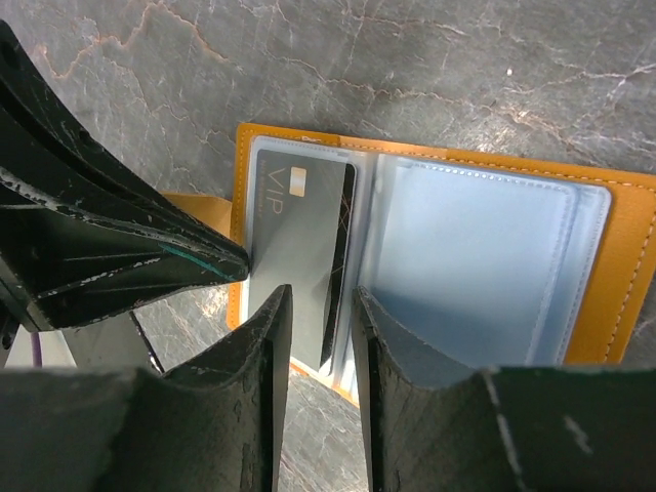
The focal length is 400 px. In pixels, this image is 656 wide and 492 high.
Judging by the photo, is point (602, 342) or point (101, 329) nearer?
point (602, 342)

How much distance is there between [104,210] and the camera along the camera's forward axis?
5.28 inches

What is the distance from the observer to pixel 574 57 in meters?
0.107

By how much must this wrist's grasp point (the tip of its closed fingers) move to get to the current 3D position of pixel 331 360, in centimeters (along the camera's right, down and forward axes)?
(0.4, 2.8, 1.4)

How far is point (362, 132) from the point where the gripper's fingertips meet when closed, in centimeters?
6.2

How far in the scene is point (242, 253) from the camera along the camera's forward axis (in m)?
0.182

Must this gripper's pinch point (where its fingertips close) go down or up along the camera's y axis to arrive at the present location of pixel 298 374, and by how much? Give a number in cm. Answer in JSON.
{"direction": "down", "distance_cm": 4.2}

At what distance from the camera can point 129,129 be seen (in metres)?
0.255

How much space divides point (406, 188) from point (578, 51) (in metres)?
0.059

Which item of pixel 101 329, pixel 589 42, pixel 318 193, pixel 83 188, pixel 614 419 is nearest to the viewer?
pixel 614 419

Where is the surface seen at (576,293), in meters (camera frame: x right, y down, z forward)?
(0.067, 0.012, 0.107)

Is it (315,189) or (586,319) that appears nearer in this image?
(586,319)

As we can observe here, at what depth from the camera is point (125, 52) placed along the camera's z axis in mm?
247

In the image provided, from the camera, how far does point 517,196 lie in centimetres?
11.4

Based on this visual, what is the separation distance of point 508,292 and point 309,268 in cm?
7.6

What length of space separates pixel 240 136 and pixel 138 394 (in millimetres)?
169

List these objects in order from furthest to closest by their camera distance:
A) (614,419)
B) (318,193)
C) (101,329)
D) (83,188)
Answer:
1. (101,329)
2. (318,193)
3. (83,188)
4. (614,419)

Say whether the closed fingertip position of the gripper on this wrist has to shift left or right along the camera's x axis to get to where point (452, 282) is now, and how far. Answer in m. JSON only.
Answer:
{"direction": "right", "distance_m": 0.042}

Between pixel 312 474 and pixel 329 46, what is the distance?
18.9cm

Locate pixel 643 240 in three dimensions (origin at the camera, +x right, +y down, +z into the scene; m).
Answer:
(0.079, -0.002, 0.100)

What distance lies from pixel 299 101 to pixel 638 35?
0.366ft

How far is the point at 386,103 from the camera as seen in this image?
14.2 centimetres

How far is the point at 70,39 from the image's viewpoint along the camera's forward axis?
0.292 meters

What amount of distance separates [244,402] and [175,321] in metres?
0.206

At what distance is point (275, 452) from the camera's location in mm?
97

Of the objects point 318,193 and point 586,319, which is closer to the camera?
point 586,319

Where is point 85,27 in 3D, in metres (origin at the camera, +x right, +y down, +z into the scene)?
(-0.167, -0.153, 0.275)
